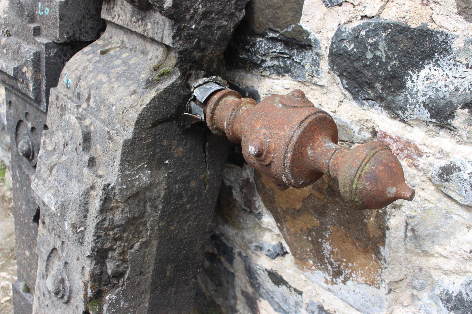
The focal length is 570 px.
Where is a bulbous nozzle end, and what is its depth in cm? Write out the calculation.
Location: (372, 177)
Edge pixels: (341, 160), (412, 199)
Size in the image = √((412 - 341)² + (199 - 160)²) = 81 px
Physical size ≈ 11.9 cm
Distance from the camera = focal length · physical size / size in the image = 570 · 11.9 / 81 = 83.7 cm
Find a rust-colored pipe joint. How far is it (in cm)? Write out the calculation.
Location: (305, 147)
Edge pixels: (205, 101), (413, 196)
Size in the image = √((413 - 205)² + (196 - 101)²) = 229 px
Physical size ≈ 37.0 cm
Distance from the camera = focal length · physical size / size in the image = 570 · 37.0 / 229 = 92.1 cm
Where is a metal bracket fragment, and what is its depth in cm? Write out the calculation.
Location: (200, 98)
Edge pixels: (183, 124), (216, 76)
Size in the image = √((216 - 183)² + (124 - 76)²) = 58 px
Physical size ≈ 11.3 cm
Distance from the camera = focal length · physical size / size in the image = 570 · 11.3 / 58 = 111.1 cm
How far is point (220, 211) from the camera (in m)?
1.455
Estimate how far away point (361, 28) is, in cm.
98.3
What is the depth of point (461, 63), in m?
0.886
